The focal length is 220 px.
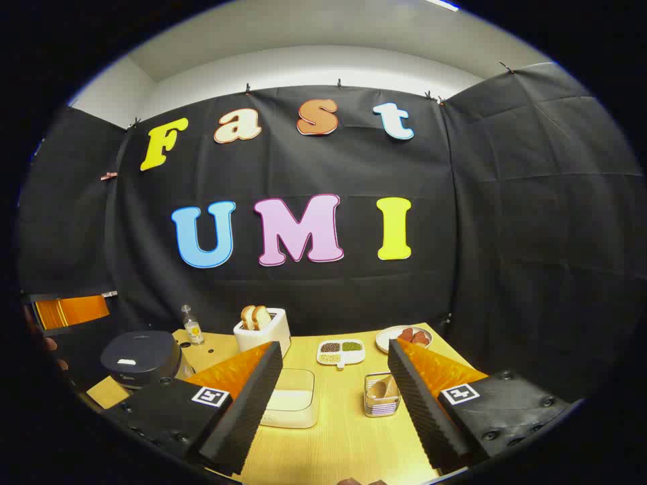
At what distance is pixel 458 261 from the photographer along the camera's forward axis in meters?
0.936

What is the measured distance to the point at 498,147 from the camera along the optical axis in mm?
664

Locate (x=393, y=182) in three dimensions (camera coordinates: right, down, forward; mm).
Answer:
(318, -314, 925)

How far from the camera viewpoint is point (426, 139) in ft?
3.146

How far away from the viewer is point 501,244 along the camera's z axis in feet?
2.319

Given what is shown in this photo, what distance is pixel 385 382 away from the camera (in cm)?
35.3

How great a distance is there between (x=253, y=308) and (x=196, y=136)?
929 mm

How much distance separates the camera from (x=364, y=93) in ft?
3.076

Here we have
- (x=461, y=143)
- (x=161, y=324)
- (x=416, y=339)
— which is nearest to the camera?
(x=416, y=339)

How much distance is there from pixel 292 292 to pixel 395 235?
0.526m

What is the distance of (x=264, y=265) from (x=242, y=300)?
7.94 inches

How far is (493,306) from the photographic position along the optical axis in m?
0.702

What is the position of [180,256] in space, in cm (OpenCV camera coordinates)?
(-63.1, 6.3, 80.1)

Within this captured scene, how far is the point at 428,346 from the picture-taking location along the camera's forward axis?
1.845 feet

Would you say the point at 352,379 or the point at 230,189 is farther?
the point at 230,189

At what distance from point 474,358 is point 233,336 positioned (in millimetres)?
1142

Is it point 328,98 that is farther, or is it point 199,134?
point 328,98

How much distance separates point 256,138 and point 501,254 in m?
1.253

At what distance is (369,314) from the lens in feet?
2.952

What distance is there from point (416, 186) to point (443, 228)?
266 mm

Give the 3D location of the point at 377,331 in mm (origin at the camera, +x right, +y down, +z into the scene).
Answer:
(209, 399, 767)

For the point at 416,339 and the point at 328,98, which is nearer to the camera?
the point at 416,339

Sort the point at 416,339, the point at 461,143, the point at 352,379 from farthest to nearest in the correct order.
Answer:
the point at 461,143 > the point at 416,339 > the point at 352,379
